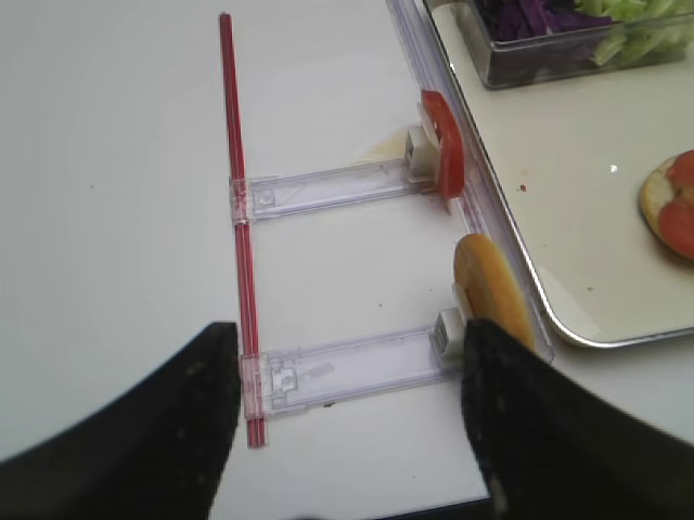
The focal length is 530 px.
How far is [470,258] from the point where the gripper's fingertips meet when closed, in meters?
0.171

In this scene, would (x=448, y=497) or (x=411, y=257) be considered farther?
(x=411, y=257)

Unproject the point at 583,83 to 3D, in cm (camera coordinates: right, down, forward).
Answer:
(19.6, -12.5, 44.6)

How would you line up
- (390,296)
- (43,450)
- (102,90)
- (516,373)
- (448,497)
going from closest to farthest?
(43,450) < (516,373) < (448,497) < (390,296) < (102,90)

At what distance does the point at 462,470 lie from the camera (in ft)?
0.982

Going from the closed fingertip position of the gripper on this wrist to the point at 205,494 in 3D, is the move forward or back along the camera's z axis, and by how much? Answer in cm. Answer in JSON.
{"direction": "back", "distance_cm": 2.4}

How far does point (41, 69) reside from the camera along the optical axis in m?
0.488

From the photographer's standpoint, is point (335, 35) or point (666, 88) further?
point (335, 35)

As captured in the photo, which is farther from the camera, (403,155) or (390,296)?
(403,155)

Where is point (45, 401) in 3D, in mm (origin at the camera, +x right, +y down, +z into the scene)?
(-187, 103, 330)

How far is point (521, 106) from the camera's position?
17.19 inches

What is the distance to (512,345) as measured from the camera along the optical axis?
0.335 ft

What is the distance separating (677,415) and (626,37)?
29.0 centimetres

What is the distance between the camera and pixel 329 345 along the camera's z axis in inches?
13.37

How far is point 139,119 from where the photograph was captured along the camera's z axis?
1.475 feet

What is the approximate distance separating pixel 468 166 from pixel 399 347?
0.152 meters

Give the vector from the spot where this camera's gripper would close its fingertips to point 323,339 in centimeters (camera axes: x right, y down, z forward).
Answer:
(-1.7, 4.0, 22.1)

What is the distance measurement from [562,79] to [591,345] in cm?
24.4

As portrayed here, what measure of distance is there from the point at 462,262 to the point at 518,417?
0.213 metres

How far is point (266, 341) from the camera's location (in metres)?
0.343

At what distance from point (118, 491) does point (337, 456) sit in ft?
0.871

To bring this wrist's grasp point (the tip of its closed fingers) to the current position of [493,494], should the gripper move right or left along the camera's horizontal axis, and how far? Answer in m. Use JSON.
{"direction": "right", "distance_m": 0.026}

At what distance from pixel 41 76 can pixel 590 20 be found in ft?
1.562

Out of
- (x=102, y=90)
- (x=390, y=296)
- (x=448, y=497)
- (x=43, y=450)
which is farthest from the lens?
(x=102, y=90)

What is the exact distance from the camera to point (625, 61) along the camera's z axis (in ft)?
1.464

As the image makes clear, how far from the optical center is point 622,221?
0.375m

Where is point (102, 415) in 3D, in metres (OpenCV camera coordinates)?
(-0.036, 0.027, 0.079)
